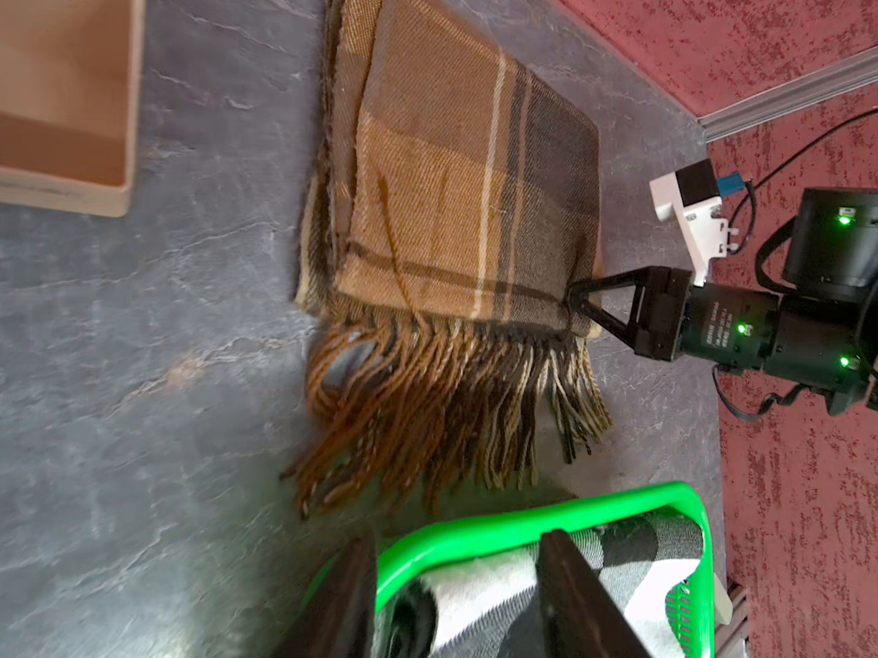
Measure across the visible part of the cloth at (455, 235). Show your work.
Physical span ~ 32.6 cm
Endpoints: (449, 484), (461, 23)
Span in pixels = sqrt((461 - 449)**2 + (484 - 23)**2) = 461 px
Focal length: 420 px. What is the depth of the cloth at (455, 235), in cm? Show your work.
Depth = focal length * physical span / span in pixels = 420 * 32.6 / 461 = 29.7 cm
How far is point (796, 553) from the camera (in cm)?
63.0
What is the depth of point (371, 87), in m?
0.27
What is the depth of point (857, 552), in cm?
57.8
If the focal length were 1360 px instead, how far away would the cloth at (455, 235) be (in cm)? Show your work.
Depth = focal length * physical span / span in pixels = 1360 * 32.6 / 461 = 96.2 cm
